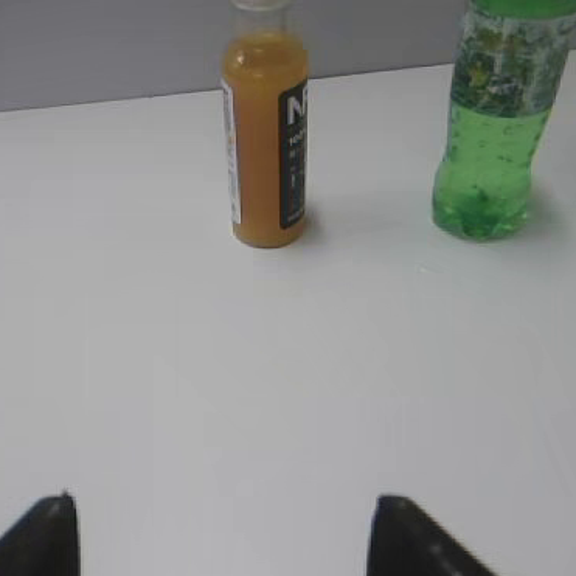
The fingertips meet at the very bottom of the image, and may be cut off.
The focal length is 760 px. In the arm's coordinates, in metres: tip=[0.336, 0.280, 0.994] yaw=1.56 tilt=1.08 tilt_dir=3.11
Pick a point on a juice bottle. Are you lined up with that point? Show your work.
Juice bottle: pixel (266, 134)
Where the gripper would land if it went straight down: below the picture
Gap right in the picture ≈ 0.032 m
Gap up in the picture ≈ 0.315 m
Picture right, in the arm's axes = (cos(yaw), sin(yaw)) = (cos(1.56), sin(1.56)) = (0.011, 1.000)
Picture up, in the arm's axes = (-sin(yaw), cos(yaw)) = (-1.000, 0.011)
Move = gap right * picture right + gap up * picture up = 0.032 * (0.011, 1.000) + 0.315 * (-1.000, 0.011) = (-0.315, 0.035) m
Target = tip + move = (0.336, 0.280) + (-0.315, 0.035) = (0.021, 0.315) m
Distance to move = sqrt((-0.315)^2 + 0.035^2) = 0.317 m
Lined up (within 0.02 m)? 0.317 >= 0.02, so no
